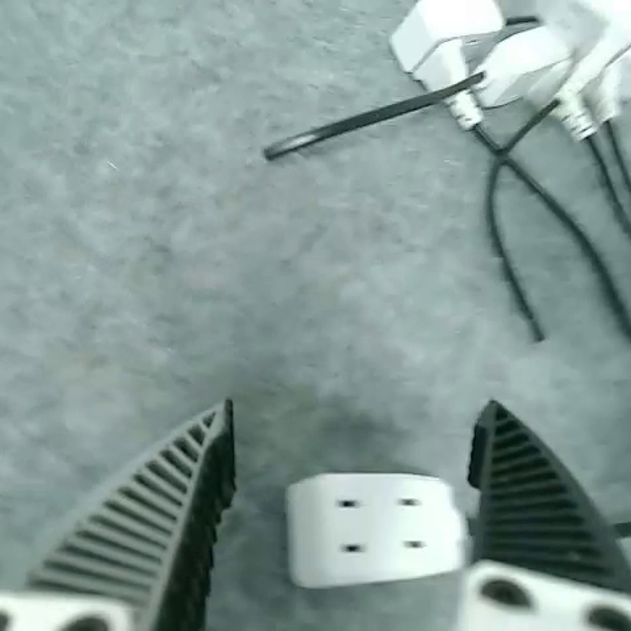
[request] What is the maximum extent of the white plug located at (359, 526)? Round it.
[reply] 6cm
